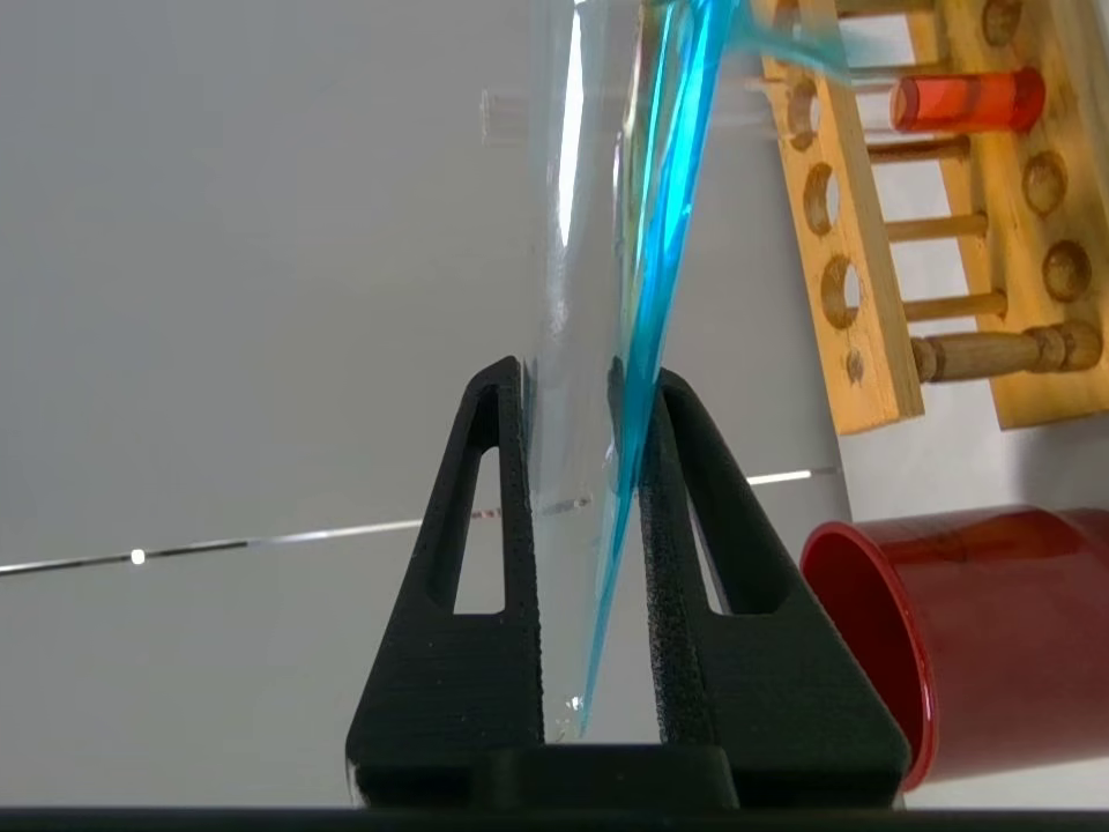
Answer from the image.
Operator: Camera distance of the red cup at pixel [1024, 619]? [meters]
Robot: ~0.21 m.
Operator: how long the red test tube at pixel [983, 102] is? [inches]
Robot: ~2 in.
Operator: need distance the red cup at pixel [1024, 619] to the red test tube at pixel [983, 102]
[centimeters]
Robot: ~16 cm.
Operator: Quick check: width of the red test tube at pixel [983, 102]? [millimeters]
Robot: ~17 mm.
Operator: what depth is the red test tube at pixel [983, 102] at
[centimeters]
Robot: ~23 cm.
